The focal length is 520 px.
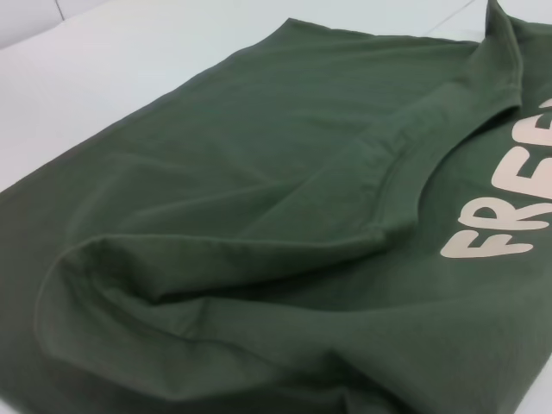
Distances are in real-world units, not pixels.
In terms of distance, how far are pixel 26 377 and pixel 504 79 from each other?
1.375ft

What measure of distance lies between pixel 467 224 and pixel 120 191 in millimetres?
261

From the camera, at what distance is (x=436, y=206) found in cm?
34.2

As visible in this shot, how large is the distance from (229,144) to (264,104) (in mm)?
73

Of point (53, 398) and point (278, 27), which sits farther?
point (278, 27)

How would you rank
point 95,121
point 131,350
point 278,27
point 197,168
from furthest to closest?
1. point 278,27
2. point 95,121
3. point 197,168
4. point 131,350

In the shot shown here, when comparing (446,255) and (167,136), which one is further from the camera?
(167,136)

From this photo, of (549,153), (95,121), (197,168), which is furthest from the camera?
(95,121)

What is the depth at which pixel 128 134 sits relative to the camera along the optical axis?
1.646 ft

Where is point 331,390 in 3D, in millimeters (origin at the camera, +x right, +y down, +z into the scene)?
(27, 78, 230)

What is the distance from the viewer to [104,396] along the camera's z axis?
269 mm

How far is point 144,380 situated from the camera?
262 millimetres

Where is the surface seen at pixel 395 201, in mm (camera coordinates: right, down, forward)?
(84, -6, 350)

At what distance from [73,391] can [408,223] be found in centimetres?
21.4

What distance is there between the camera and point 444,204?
0.343 m

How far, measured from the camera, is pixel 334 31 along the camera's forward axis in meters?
0.627

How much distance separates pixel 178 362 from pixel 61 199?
0.717 feet

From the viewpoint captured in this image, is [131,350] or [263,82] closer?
[131,350]

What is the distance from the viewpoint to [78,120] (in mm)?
545

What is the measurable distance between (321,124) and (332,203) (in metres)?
0.114

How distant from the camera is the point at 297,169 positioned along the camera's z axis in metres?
0.406

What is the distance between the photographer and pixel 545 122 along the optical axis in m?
0.393

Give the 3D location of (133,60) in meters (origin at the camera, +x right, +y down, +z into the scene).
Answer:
(-0.169, -0.186, 0.656)
